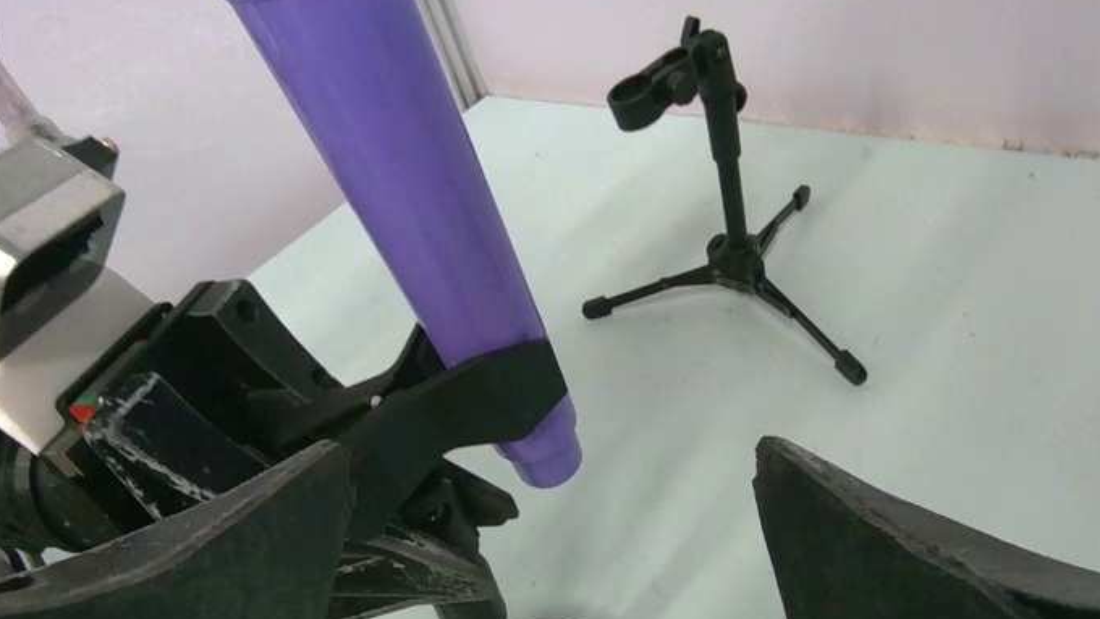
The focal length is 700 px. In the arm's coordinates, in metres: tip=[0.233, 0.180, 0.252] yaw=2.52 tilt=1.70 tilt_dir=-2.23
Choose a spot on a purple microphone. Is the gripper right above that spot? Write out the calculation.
Purple microphone: at (335, 31)
Spot straight below the gripper: below the picture
Gap right in the picture ≈ -0.020 m
Gap up in the picture ≈ 0.046 m
Picture right, in the arm's axes = (cos(yaw), sin(yaw)) = (cos(2.52), sin(2.52)) = (-0.813, 0.582)
Picture up, in the arm's axes = (-sin(yaw), cos(yaw)) = (-0.582, -0.813)
Move = gap right × picture right + gap up × picture up = -0.020 × (-0.813, 0.582) + 0.046 × (-0.582, -0.813) = (-0.011, -0.049) m
Goal = tip + move = (0.233, 0.180) + (-0.011, -0.049) = (0.222, 0.131) m
Distance to move = √((-0.011)² + (-0.049)²) = 0.050 m
Lined up (within 0.02 m)? 0.050 ≥ 0.02, so no
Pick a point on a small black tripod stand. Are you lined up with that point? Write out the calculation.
Small black tripod stand: at (693, 70)
Spot straight below the gripper: below the picture
Gap right in the picture ≈ 0.065 m
Gap up in the picture ≈ 0.304 m
Picture right, in the arm's axes = (cos(yaw), sin(yaw)) = (cos(2.52), sin(2.52)) = (-0.813, 0.582)
Picture up, in the arm's axes = (-sin(yaw), cos(yaw)) = (-0.582, -0.813)
Move = gap right × picture right + gap up × picture up = 0.065 × (-0.813, 0.582) + 0.304 × (-0.582, -0.813) = (-0.230, -0.209) m
Goal = tip + move = (0.233, 0.180) + (-0.230, -0.209) = (0.003, -0.029) m
Distance to move = √((-0.230)² + (-0.209)²) = 0.311 m
Lined up (within 0.02 m)? 0.311 ≥ 0.02, so no
